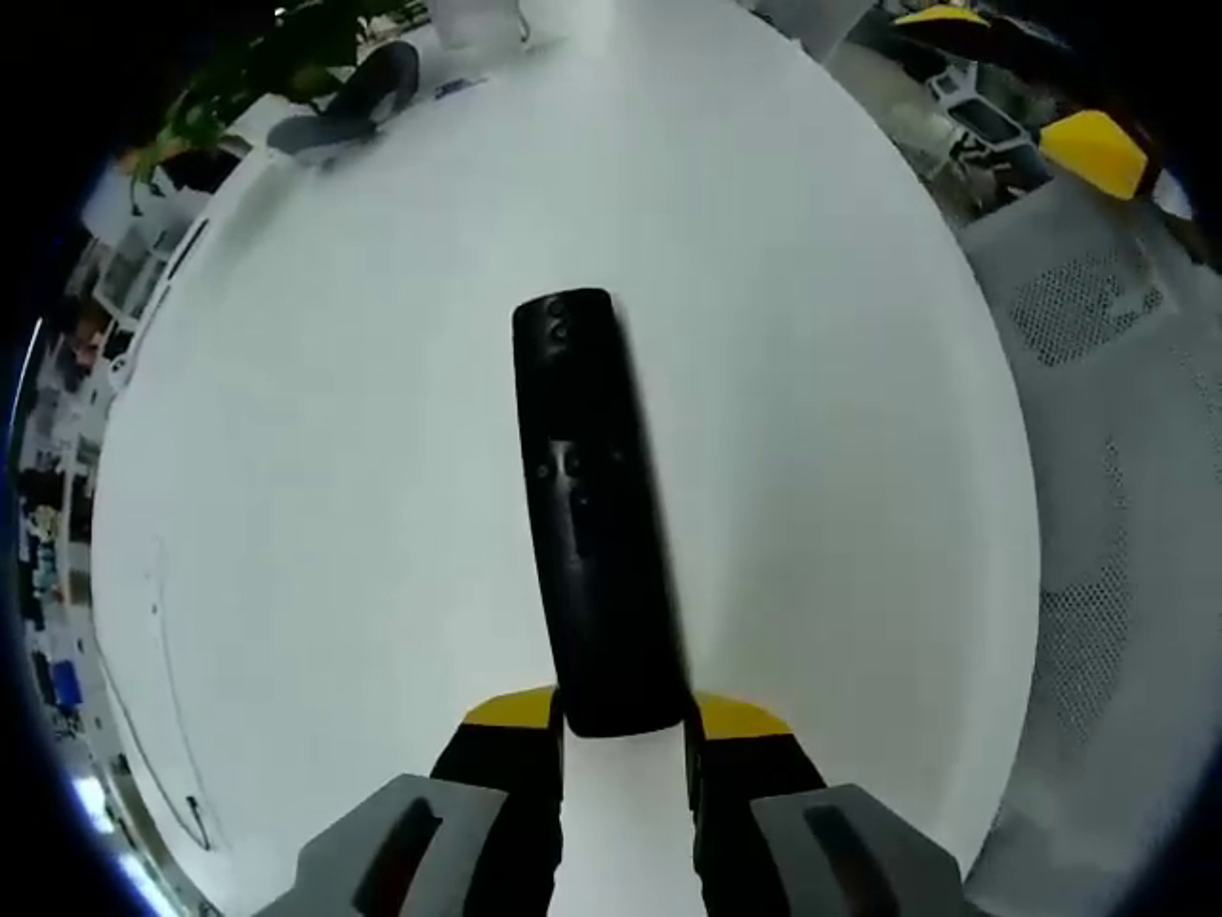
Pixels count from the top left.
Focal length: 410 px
Is the width of the long black remote located at (589, 516) above 0.08 metres? True or false?
False

Which of the white table located at (839, 383) and the long black remote located at (589, 516) is the camera farther from? Use a full sentence.
Comparing how far the white table located at (839, 383) and the long black remote located at (589, 516) are from the camera, the farther is the white table.

Estimate how far the long black remote located at (589, 516) lies from the white table located at (839, 383) in the physical scene. Use a full sentence.
Taking depth into account, the white table located at (839, 383) and the long black remote located at (589, 516) are 0.108 metres apart.

